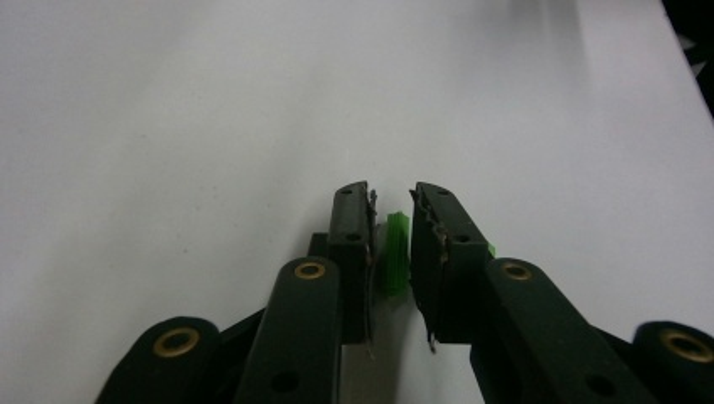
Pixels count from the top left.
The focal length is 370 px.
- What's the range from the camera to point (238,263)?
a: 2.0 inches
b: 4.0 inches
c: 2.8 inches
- b
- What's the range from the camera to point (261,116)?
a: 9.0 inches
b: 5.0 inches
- b
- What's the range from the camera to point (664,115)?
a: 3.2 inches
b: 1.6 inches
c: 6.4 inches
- c
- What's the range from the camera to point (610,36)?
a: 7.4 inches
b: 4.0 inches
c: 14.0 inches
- a
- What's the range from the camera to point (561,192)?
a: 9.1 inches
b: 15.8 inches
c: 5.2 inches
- c
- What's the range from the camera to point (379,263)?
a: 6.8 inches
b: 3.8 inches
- b
